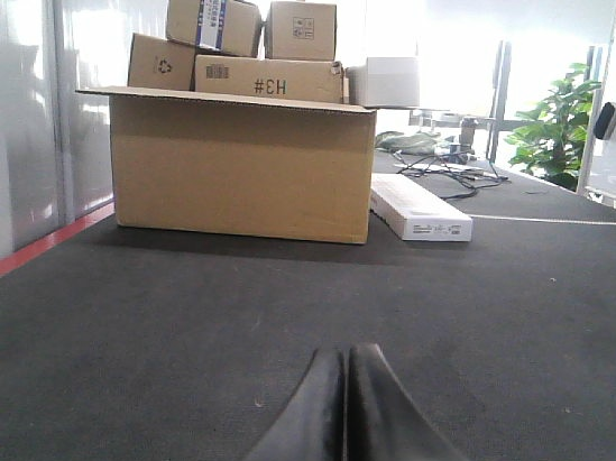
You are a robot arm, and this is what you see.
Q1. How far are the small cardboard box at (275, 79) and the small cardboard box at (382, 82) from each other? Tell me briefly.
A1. I'd say 0.198m.

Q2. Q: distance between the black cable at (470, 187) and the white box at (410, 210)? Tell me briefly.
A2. They're about 0.714m apart.

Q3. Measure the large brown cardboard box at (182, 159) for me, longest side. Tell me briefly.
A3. It's 0.439m long.

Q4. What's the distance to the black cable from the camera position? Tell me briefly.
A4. Estimated at 1.765m.

